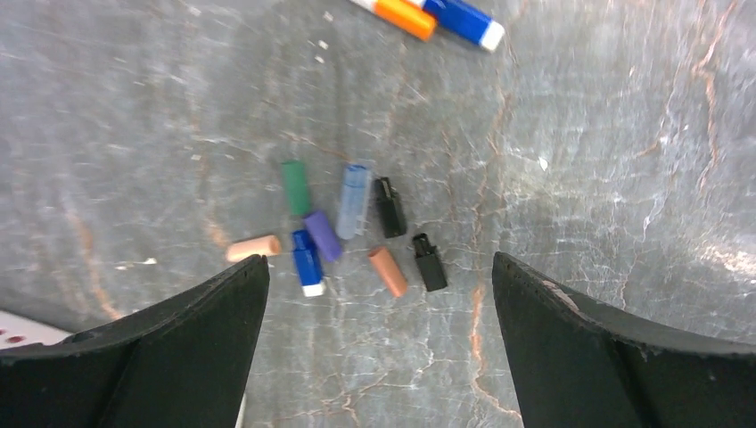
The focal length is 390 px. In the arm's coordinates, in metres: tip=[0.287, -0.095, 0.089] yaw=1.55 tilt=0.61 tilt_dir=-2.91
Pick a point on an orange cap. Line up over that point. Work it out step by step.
Orange cap: at (379, 256)
Where the gripper would land: (401, 212)
Error right in the picture ≈ -0.012 m
Error up in the picture ≈ -0.027 m
Picture right, in the arm's axes = (cos(yaw), sin(yaw)) = (cos(1.55), sin(1.55)) = (0.021, 1.000)
Picture up, in the arm's axes = (-sin(yaw), cos(yaw)) = (-1.000, 0.021)
Move = error right · picture right + error up · picture up = -0.012 · (0.021, 1.000) + (-0.027) · (-1.000, 0.021) = (0.027, -0.013) m
Target = tip + move = (0.287, -0.095) + (0.027, -0.013) = (0.314, -0.108) m
Distance to move = √(0.027² + (-0.013)²) = 0.030 m
Lined up to begin with (within 0.02 m)? 0.030 ≥ 0.02, so no
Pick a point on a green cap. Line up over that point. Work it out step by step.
Green cap: at (292, 167)
Where the gripper would land: (401, 212)
Error right in the picture ≈ -0.061 m
Error up in the picture ≈ 0.025 m
Picture right, in the arm's axes = (cos(yaw), sin(yaw)) = (cos(1.55), sin(1.55)) = (0.021, 1.000)
Picture up, in the arm's axes = (-sin(yaw), cos(yaw)) = (-1.000, 0.021)
Move = error right · picture right + error up · picture up = -0.061 · (0.021, 1.000) + 0.025 · (-1.000, 0.021) = (-0.026, -0.060) m
Target = tip + move = (0.287, -0.095) + (-0.026, -0.060) = (0.261, -0.155) m
Distance to move = √((-0.026)² + (-0.060)²) = 0.065 m
Lined up to begin with (within 0.02 m)? 0.065 ≥ 0.02, so no
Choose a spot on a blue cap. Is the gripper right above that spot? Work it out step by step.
Blue cap: at (306, 253)
Where the gripper would land: (401, 212)
Error right in the picture ≈ -0.056 m
Error up in the picture ≈ -0.027 m
Picture right, in the arm's axes = (cos(yaw), sin(yaw)) = (cos(1.55), sin(1.55)) = (0.021, 1.000)
Picture up, in the arm's axes = (-sin(yaw), cos(yaw)) = (-1.000, 0.021)
Move = error right · picture right + error up · picture up = -0.056 · (0.021, 1.000) + (-0.027) · (-1.000, 0.021) = (0.026, -0.057) m
Target = tip + move = (0.287, -0.095) + (0.026, -0.057) = (0.313, -0.152) m
Distance to move = √(0.026² + (-0.057)²) = 0.063 m
Lined up (within 0.02 m)? 0.063 ≥ 0.02, so no
